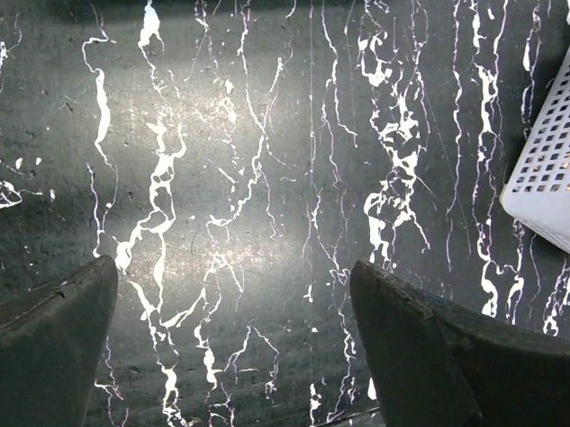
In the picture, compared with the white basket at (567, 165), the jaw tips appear lower.
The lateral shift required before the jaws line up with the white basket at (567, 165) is 0.277 m right.
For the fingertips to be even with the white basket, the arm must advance 0.158 m.
